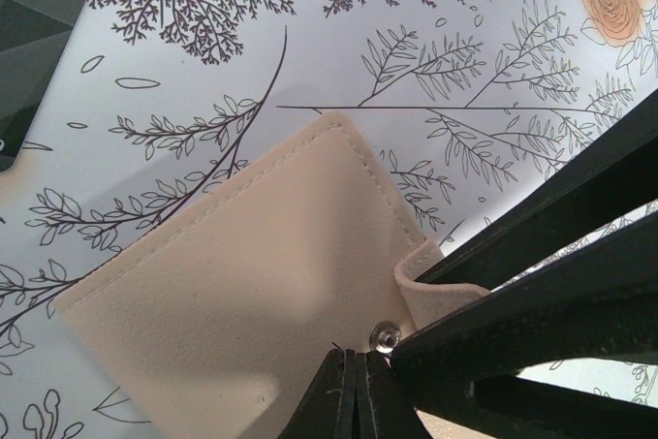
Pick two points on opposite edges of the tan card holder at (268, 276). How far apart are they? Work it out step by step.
Real span ≈ 7.2 cm
Edge pixels: (130, 396), (402, 202)
Span in pixels = sqrt((402 - 130)^2 + (396 - 202)^2) = 334 px
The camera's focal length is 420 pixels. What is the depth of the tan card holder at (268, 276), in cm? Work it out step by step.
Depth = focal length * real span / span in pixels = 420 * 7.2 / 334 = 9.1 cm
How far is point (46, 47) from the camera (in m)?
0.089
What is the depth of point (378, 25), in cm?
12.6
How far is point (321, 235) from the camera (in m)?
0.094
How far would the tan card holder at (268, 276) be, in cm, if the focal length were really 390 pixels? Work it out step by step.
Depth = focal length * real span / span in pixels = 390 * 7.2 / 334 = 8.4 cm
